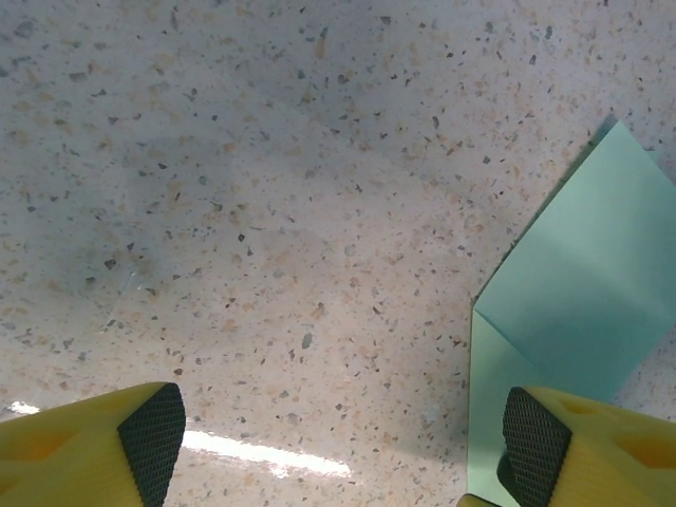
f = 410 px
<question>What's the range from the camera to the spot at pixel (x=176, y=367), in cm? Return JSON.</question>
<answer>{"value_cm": 12.6}</answer>
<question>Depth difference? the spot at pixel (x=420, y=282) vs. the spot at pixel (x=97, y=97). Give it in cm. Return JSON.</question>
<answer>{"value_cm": 4.5}</answer>
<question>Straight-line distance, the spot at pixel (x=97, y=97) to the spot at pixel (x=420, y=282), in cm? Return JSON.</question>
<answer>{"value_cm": 11.5}</answer>
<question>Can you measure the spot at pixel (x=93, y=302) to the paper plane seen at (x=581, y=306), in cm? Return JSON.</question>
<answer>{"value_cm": 19.1}</answer>
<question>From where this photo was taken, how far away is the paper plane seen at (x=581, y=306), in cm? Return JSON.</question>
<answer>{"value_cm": 18.3}</answer>
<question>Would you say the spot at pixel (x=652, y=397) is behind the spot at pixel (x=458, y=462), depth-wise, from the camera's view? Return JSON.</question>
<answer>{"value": true}</answer>
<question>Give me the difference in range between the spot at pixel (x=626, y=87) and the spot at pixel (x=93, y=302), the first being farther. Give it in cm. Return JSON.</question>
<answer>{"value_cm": 5.4}</answer>
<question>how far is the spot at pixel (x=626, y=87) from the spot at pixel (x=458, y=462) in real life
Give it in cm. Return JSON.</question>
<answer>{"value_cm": 17.2}</answer>
